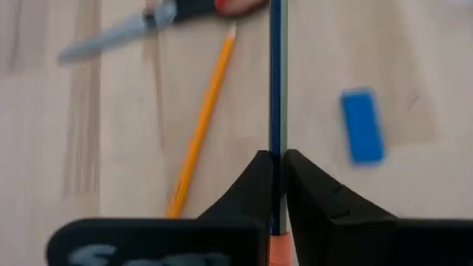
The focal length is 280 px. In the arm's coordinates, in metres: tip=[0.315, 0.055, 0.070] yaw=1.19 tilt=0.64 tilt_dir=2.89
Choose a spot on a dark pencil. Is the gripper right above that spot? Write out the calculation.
Dark pencil: at (275, 70)
Where the gripper would land: (276, 174)
Offset right in the image ≈ 0.001 m
Offset up in the image ≈ 0.030 m
Image right, in the arm's axes = (cos(yaw), sin(yaw)) = (cos(1.19), sin(1.19)) = (0.372, 0.928)
Image up, in the arm's axes = (-sin(yaw), cos(yaw)) = (-0.928, 0.372)
Move = offset right × image right + offset up × image up = 0.001 × (0.372, 0.928) + 0.030 × (-0.928, 0.372) = (-0.027, 0.012) m
Target = tip + move = (0.315, 0.055) + (-0.027, 0.012) = (0.288, 0.067) m
Distance to move = √((-0.027)² + 0.012²) = 0.030 m
Lined up (within 0.02 m)? 0.030 ≥ 0.02, so no
